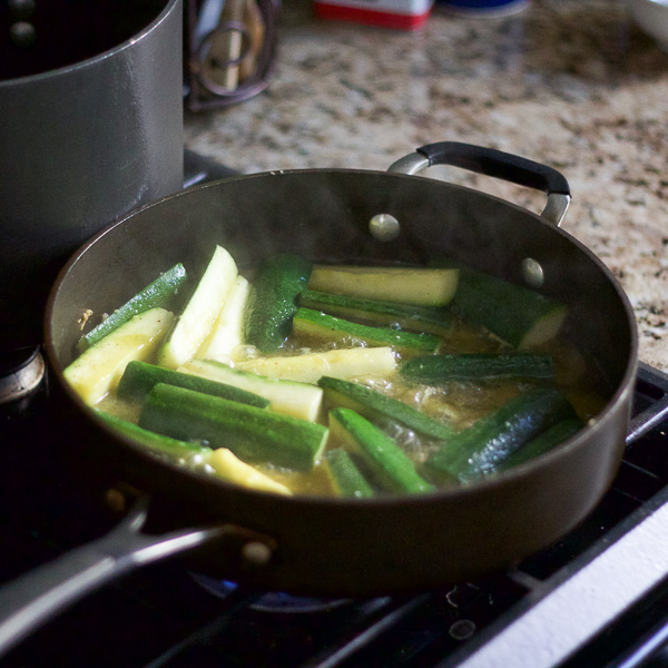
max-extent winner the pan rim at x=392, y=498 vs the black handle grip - The pan rim.
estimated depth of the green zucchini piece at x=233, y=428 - 616 millimeters.
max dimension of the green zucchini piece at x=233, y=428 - 91 millimeters.
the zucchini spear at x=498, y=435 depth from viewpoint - 629 millimeters.
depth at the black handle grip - 724 millimeters.
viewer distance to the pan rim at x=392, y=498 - 514 millimeters.
